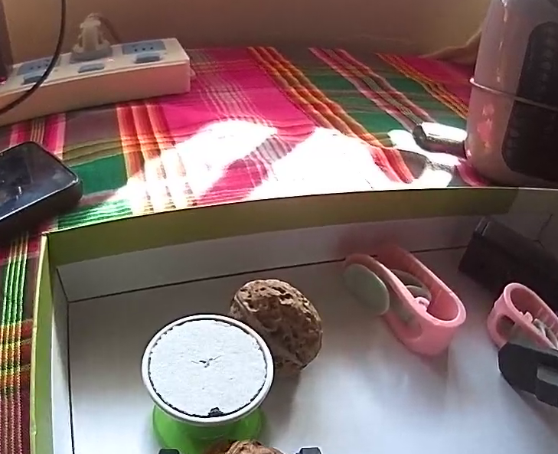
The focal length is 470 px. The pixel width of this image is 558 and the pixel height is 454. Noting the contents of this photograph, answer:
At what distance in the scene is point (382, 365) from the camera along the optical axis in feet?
0.522

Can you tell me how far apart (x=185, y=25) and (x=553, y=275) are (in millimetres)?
416

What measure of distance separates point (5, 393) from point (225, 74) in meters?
0.308

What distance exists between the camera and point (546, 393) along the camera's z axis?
0.436ft

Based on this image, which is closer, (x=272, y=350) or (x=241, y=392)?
(x=241, y=392)

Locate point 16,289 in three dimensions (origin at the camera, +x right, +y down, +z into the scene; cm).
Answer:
(-10.7, 2.1, 17.1)

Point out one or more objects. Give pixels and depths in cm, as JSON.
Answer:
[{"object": "white power strip", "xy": [122, 78], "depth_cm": 31.3}, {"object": "walnut", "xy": [276, 322], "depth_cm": 13.8}, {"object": "pink clip", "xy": [414, 298], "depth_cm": 16.3}, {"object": "shallow white box", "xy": [429, 436], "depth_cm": 13.9}]

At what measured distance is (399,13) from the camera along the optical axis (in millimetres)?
496

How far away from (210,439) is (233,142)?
19.1 centimetres

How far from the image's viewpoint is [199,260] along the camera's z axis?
6.84 inches

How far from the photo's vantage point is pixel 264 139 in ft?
0.929

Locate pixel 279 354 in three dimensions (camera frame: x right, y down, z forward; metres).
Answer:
(0.000, 0.038, 0.138)

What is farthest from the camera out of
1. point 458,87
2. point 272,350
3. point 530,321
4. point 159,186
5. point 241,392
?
point 458,87

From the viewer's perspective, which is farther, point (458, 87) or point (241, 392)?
point (458, 87)

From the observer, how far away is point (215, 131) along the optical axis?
0.287 metres

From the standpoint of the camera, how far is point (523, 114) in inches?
9.64

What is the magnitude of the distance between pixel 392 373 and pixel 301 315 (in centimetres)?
4.5

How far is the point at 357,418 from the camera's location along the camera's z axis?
142mm
